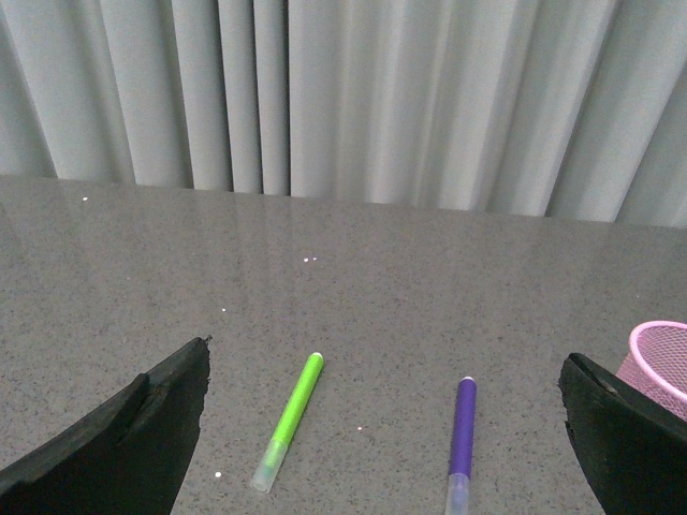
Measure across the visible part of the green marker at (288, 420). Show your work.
Actual size ≈ 12.9 cm
Edge pixels: (258, 491), (318, 353)
Size in the image = √((318 − 258)² + (491 − 353)²) = 150 px
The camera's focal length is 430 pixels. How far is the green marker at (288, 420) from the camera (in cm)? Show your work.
Depth = focal length × actual size ÷ size in the image = 430 × 12.9 ÷ 150 = 37.0 cm
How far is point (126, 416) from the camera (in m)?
0.070
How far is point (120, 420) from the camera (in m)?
0.069
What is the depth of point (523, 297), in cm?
51.1
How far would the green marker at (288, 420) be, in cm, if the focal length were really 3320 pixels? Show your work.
Depth = focal length × actual size ÷ size in the image = 3320 × 12.9 ÷ 150 = 285.5 cm
